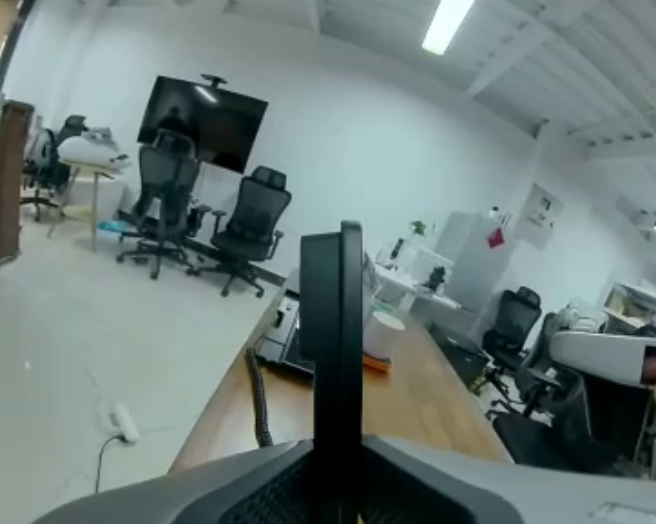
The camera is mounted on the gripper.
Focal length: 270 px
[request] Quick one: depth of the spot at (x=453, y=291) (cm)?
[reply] around 218.2 centimeters
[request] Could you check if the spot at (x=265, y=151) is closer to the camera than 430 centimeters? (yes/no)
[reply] yes
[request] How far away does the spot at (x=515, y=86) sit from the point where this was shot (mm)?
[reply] around 2075 millimeters
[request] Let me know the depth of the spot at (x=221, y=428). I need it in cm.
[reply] around 28.5 centimeters
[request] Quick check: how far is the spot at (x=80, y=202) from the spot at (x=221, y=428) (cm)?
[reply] around 311.4 centimeters
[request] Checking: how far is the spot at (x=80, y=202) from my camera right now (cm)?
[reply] around 217.3 centimeters
